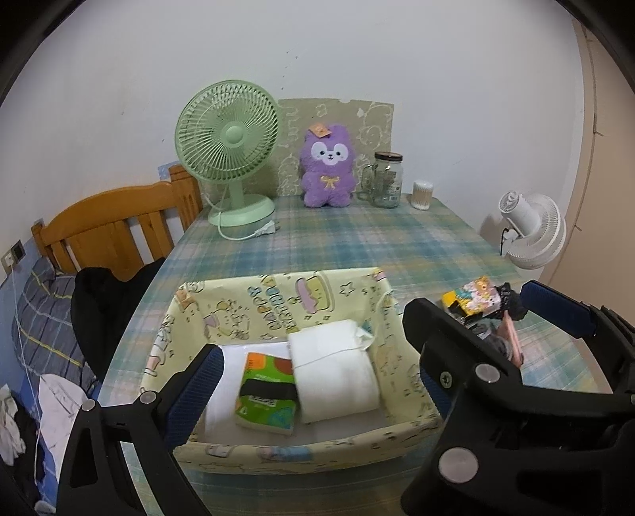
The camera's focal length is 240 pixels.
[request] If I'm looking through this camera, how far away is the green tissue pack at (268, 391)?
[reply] 7.7 in.
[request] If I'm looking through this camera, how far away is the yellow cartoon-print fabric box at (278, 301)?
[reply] 9.0 in.
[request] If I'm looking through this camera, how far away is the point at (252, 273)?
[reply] 15.2 in.
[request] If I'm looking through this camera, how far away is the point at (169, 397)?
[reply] 2.6 in.
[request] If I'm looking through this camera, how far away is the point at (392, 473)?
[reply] 6.1 in.
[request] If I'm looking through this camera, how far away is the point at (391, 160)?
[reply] 20.7 in.
